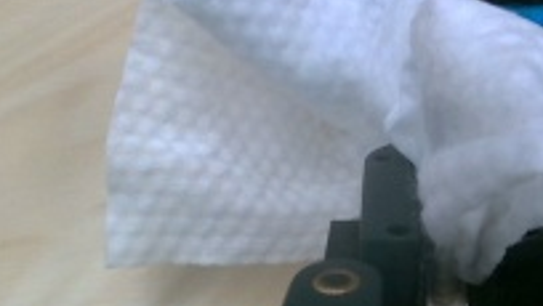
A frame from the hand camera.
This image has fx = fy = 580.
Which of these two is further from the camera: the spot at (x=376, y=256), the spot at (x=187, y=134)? spot at (x=187, y=134)
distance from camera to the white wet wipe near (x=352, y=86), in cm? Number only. 9.0
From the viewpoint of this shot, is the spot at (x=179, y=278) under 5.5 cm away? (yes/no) No.
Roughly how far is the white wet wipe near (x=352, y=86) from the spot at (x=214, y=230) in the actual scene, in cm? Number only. 3.5
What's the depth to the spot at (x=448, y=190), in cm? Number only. 7.3
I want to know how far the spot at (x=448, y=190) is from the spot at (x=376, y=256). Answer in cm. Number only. 1.4
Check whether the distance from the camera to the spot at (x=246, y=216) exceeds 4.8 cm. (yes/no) Yes.
